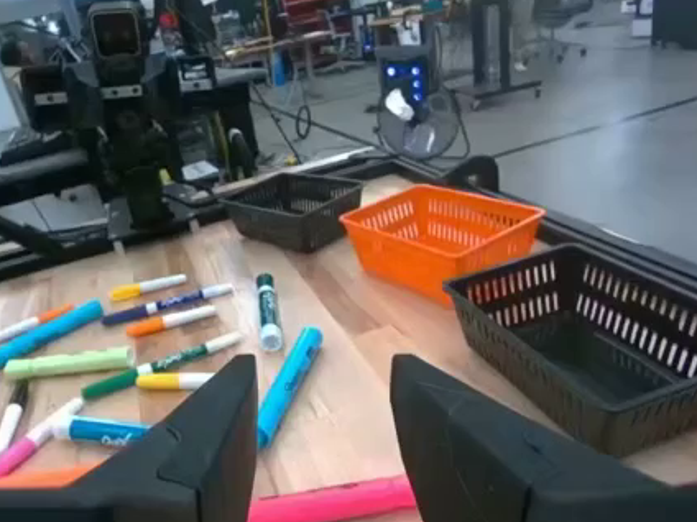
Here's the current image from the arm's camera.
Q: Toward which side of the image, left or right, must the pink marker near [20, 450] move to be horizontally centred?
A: right
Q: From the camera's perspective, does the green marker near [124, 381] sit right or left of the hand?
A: left
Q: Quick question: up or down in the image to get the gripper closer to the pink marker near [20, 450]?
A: down
